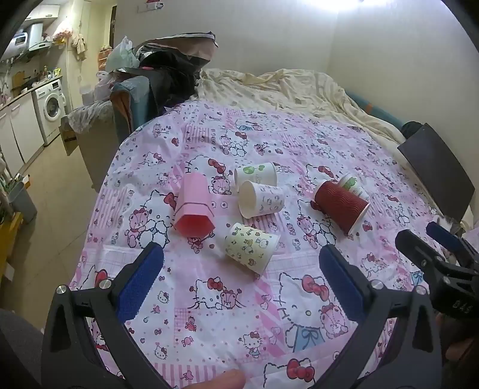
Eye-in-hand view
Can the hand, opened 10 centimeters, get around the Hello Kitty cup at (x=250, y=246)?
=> yes
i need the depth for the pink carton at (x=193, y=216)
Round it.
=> 28 centimeters from the camera.
